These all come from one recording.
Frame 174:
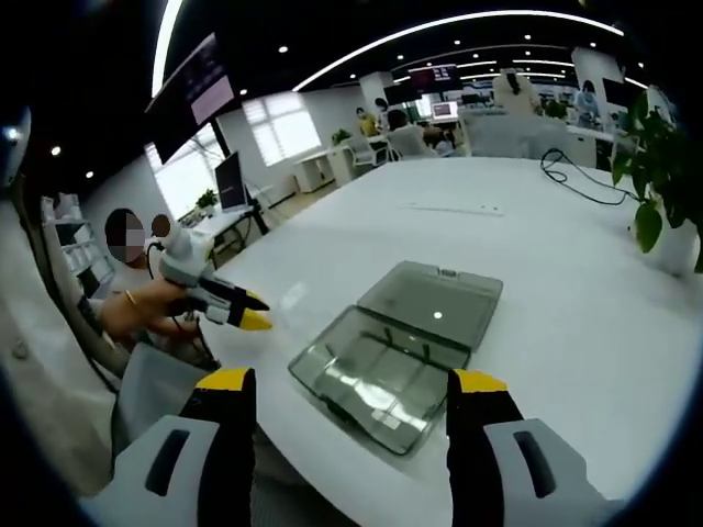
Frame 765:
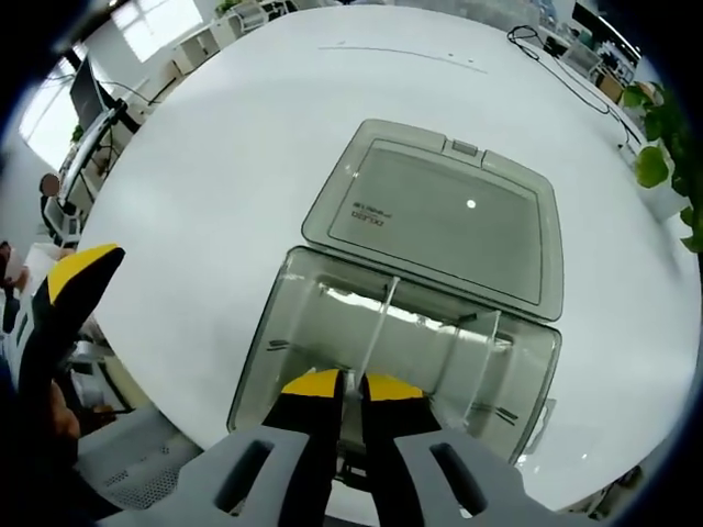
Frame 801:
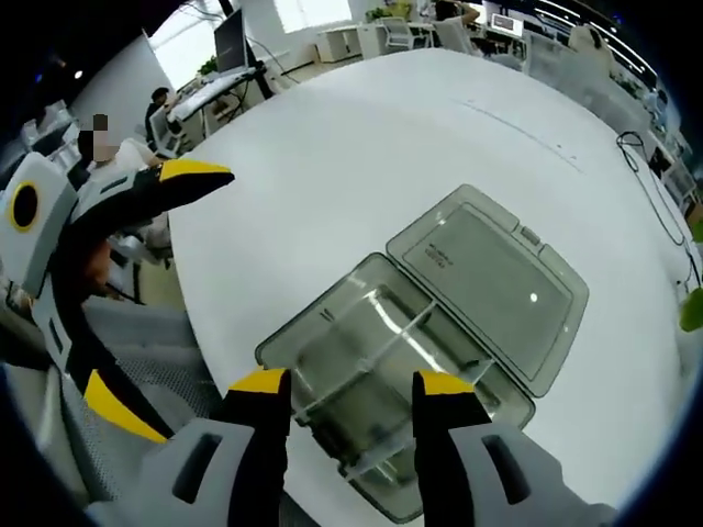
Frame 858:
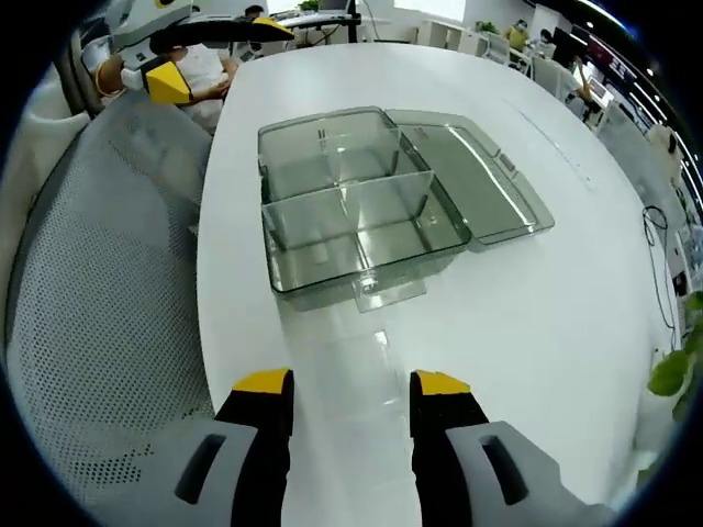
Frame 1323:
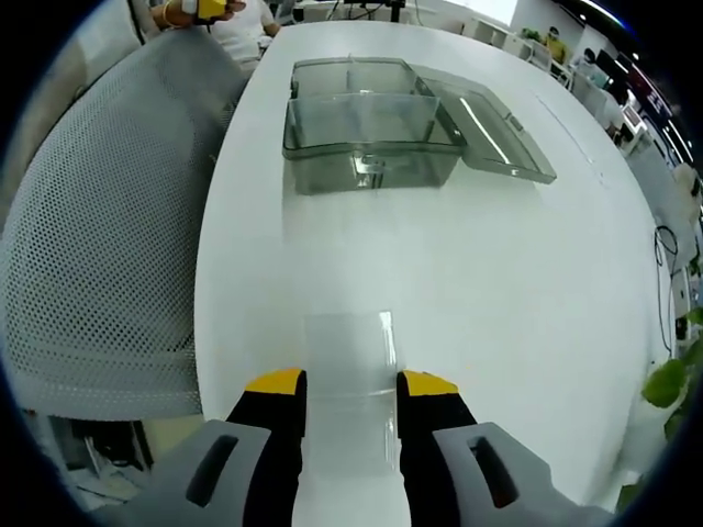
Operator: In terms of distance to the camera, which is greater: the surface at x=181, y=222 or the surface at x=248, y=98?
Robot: surface at x=248, y=98
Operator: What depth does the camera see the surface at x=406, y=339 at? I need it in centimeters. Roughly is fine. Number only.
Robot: 13
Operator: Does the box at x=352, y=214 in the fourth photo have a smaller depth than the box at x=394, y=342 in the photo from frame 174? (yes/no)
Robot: yes
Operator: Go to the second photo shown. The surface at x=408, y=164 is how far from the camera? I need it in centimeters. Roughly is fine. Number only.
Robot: 15
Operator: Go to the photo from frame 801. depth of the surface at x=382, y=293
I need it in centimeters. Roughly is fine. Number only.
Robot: 19
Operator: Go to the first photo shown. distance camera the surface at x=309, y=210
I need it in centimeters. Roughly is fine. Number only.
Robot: 91
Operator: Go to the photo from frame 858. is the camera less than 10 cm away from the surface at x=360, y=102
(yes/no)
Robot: no
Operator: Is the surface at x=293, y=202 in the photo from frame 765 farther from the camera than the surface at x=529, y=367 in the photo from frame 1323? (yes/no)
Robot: yes
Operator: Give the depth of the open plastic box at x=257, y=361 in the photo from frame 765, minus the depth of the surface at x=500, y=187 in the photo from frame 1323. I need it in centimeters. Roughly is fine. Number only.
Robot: -6
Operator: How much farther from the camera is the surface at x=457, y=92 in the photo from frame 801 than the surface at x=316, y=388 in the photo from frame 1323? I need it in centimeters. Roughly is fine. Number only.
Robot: 24
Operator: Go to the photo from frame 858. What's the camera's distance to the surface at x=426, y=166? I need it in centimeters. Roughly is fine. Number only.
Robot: 15
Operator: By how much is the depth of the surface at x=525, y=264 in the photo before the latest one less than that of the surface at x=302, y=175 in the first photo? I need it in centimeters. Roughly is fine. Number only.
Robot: 434
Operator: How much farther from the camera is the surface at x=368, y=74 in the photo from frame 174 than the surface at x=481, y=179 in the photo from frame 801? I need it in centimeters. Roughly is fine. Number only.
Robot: 397
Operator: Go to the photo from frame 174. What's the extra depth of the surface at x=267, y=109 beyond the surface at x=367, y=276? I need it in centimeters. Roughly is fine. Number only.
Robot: 365
